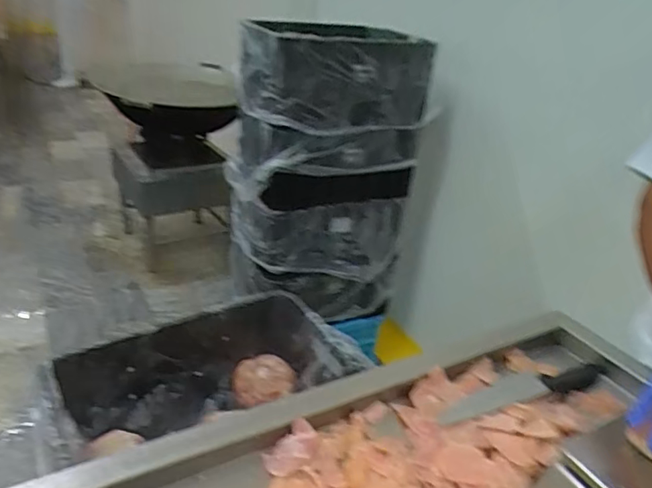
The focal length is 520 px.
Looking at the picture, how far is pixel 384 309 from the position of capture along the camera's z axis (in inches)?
72.75

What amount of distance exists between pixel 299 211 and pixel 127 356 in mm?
760

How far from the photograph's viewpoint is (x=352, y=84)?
1596 mm

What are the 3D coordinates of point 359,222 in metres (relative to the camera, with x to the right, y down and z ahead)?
(0.107, -0.069, 1.641)

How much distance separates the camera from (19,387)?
1.833 metres

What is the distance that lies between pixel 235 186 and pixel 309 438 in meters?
1.359

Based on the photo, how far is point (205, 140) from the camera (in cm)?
264.9

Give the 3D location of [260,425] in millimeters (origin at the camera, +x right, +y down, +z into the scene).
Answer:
(-86, 238, 677)

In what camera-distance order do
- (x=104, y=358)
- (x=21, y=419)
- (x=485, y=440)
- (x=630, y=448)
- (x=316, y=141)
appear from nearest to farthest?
1. (x=630, y=448)
2. (x=485, y=440)
3. (x=104, y=358)
4. (x=316, y=141)
5. (x=21, y=419)

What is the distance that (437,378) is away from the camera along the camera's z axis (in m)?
0.804

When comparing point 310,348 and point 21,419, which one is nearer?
point 310,348

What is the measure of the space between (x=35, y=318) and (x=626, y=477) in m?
2.301

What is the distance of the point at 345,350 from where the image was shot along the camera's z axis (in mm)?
995

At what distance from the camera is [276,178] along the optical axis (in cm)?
152.6

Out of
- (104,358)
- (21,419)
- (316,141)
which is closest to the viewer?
(104,358)

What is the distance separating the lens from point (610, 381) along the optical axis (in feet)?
2.884

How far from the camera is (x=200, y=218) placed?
2692 mm

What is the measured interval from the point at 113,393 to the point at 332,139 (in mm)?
894

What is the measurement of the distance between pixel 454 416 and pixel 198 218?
2158mm

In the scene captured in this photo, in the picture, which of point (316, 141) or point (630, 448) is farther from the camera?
point (316, 141)

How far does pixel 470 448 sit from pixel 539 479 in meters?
0.087

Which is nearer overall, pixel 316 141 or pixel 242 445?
pixel 242 445

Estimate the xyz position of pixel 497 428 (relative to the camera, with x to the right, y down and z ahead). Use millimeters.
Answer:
(236, 253, 713)
